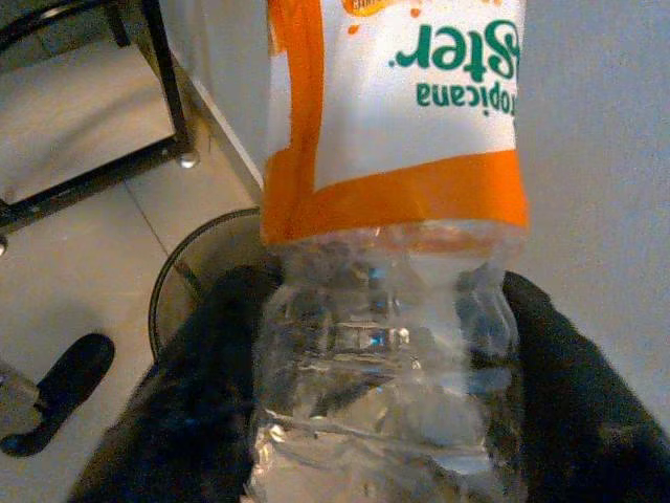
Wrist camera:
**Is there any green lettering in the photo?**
Yes, there is green lettering on a label.

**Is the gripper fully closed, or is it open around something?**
The gripper is open around a plastic bottle, with its fingers on either side.

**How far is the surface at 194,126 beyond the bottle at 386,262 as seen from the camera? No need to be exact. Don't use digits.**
seventy-seven centimetres

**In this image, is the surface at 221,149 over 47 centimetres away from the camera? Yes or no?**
yes

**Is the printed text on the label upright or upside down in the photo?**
The text on the label is upside down.

